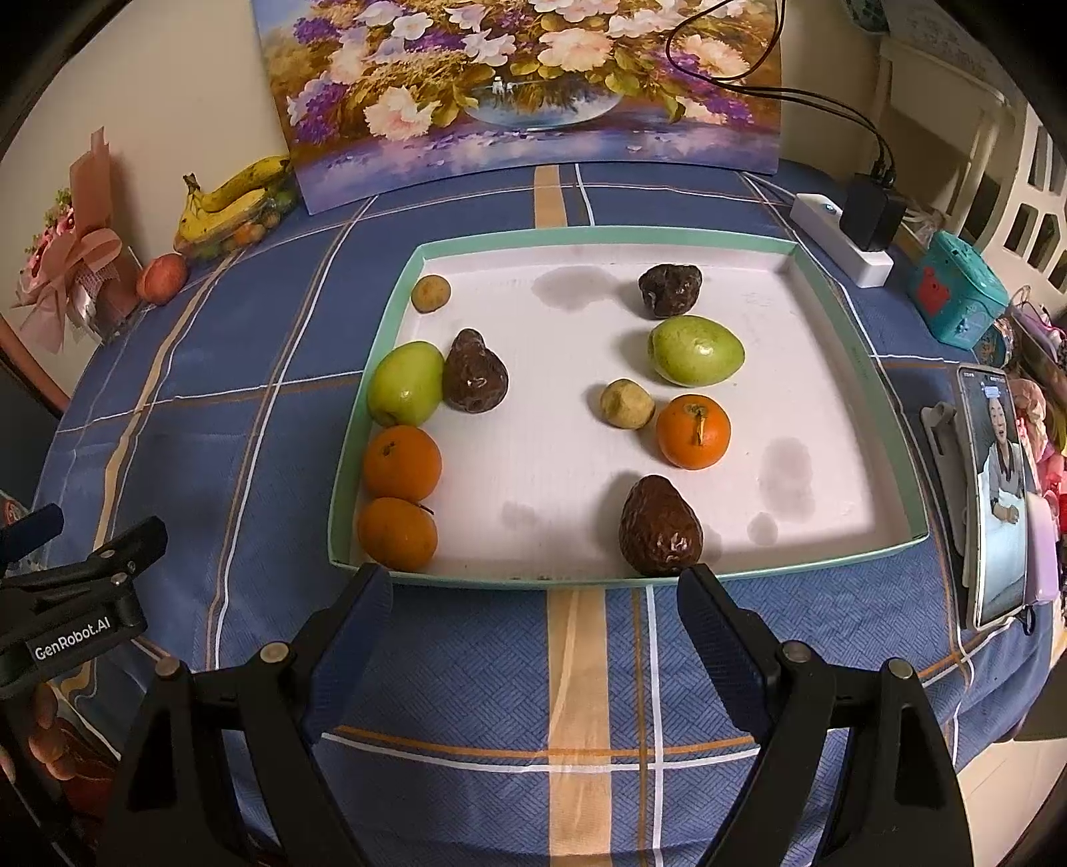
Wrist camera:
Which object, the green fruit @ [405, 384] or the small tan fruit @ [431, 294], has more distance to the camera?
The small tan fruit.
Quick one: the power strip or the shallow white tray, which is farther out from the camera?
The power strip.
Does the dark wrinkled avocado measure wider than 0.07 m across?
No.
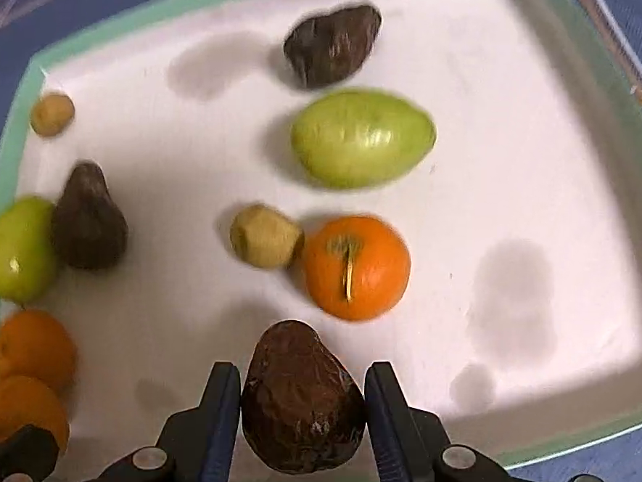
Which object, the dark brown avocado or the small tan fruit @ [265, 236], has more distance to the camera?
The small tan fruit.
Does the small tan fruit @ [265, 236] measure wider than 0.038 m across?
No.
